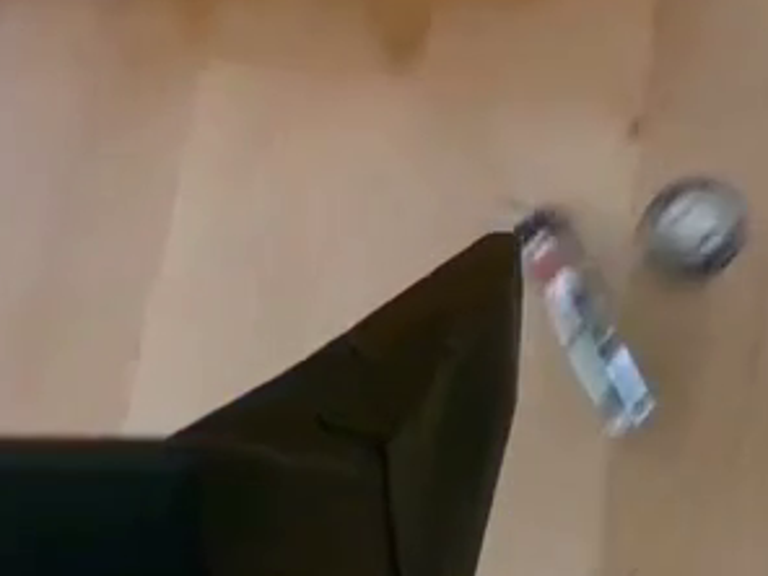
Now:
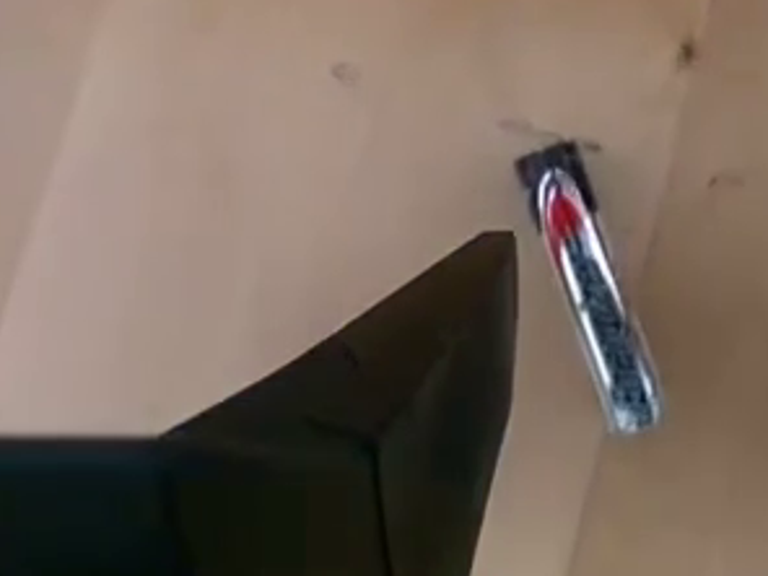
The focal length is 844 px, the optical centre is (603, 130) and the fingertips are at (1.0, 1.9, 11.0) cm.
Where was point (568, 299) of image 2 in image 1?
[558, 335]
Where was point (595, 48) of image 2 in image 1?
[560, 135]
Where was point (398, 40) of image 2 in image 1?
[407, 152]
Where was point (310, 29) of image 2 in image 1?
[339, 154]
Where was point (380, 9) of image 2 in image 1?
[390, 131]
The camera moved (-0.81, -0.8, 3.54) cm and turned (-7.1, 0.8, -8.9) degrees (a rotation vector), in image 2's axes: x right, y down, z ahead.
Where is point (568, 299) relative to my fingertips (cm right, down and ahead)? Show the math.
In image 1: (558, 335)
Lens distortion: small
Without the rotation = (558, 335) rotated by (7.1, -0.8, 8.9) degrees = (525, 217)
Parallax in y = 217 - 299 = -82 px
Pixels from centre = 217 - 130 = 87 px
Depth = (focal length * move down - pixels from centre * move ahead) / parallax = (844 * (-0.8) - 87 * 3.54) / (-82) = (-675.2 - 307.98) / (-82) = -983.18 / (-82) = 12.0 cm
Right of the camera = (x - centre x) * depth / focal length = (568 - 603) * 12.0 / 844 = -0.5 cm
Down from the camera = (y - centre y) * depth / focal length = (299 - 130) * 12.0 / 844 = 2.4 cm
Offset = (right, down, depth) - fingertips = (-0.5, 2.4, 12.0) - (1.0, 1.9, 11.0) = (-1.5, 0.5, 1.0) cm
If I closed now, would that point be between the fingertips? maybe
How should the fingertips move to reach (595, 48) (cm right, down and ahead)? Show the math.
In image 1: (560, 135)
Lens distortion: small
Without the rotation = (560, 135) rotated by (7.1, -0.8, 8.9) degrees = (556, 23)
Parallax in x = 556 - 595 = -39 px
Pixels from centre = 556 - 603 = -47 px
Depth = (focal length * move right - pixels from centre * move ahead) / parallax = (844 * (-0.81) - (-47) * 3.54) / (-39) = (-683.64 - (-166.38)) / (-39) = -517.26 / (-39) = 13.3 cm
Right of the camera = (x - centre x) * depth / focal length = (595 - 603) * 13.3 / 844 = -0.1 cm
Down from the camera = (y - centre y) * depth / focal length = (48 - 130) * 13.3 / 844 = -1.3 cm
Offset = (right, down, depth) - fingertips = (-0.1, -1.3, 13.3) - (1.0, 1.9, 11.0) = (-1.1, -3.2, 2.3) cm
If I closed now, would that point be between the fingertips? no
